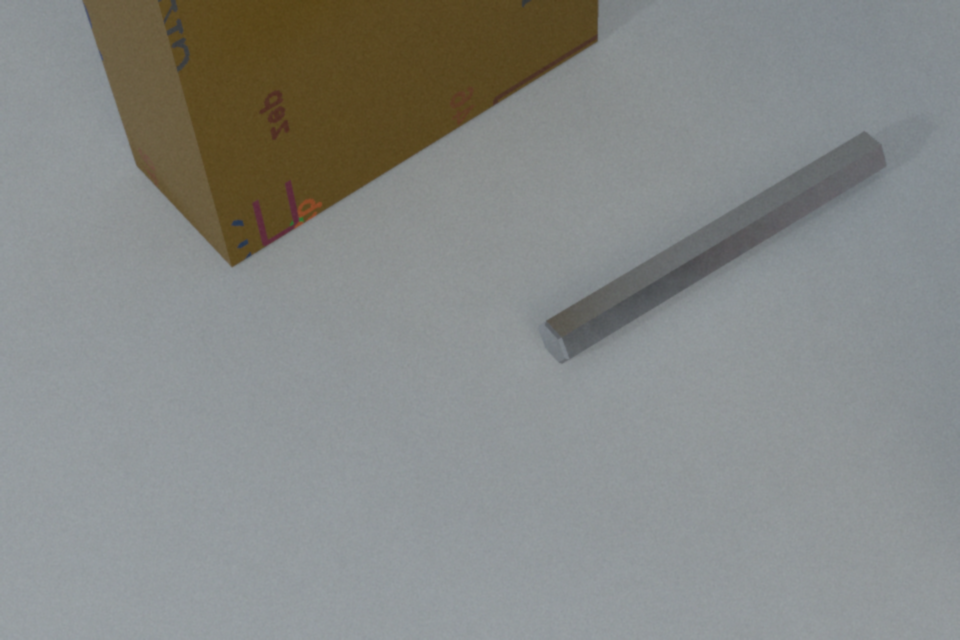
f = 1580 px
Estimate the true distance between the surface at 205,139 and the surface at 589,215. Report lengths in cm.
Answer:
It comes to 7.9 centimeters.
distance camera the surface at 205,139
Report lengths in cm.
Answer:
The depth is 28.1 centimeters.
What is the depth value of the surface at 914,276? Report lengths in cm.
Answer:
Its depth is about 30.0 centimeters.
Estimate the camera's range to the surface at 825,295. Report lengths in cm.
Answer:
About 29.9 centimeters from the camera.
